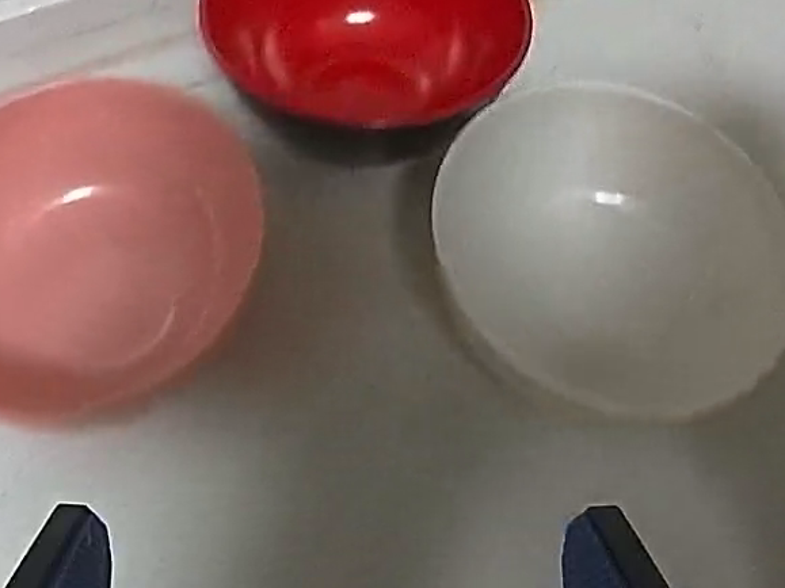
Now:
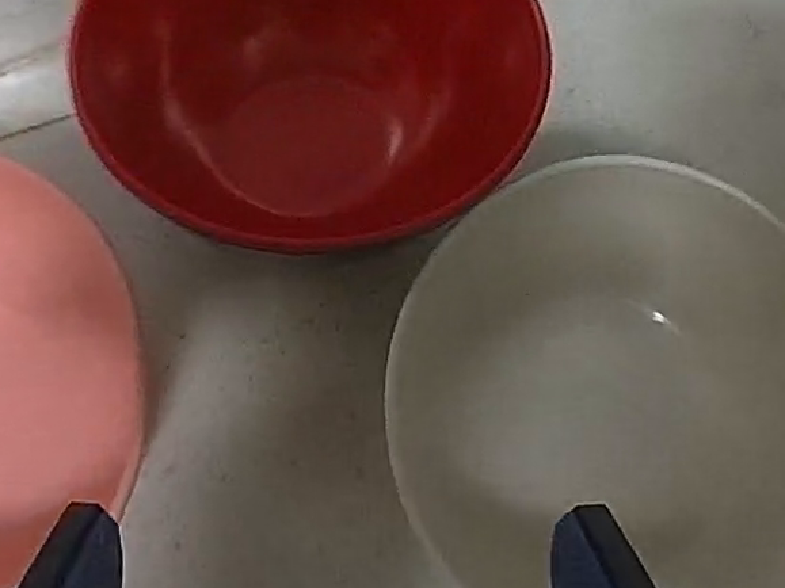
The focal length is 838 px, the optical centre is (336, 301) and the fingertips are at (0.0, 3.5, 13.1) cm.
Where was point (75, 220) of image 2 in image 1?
[208, 133]
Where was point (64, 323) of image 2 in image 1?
[191, 212]
